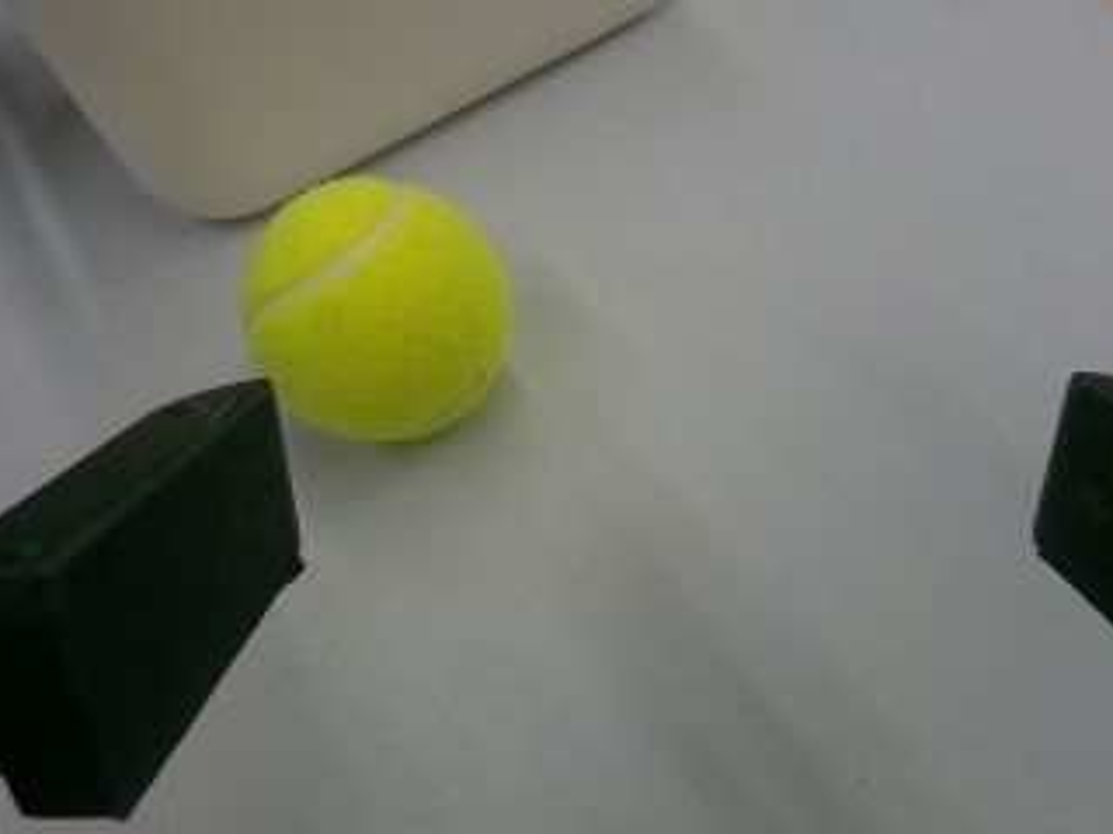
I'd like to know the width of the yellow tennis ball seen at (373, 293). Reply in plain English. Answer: 6.3 cm or so.
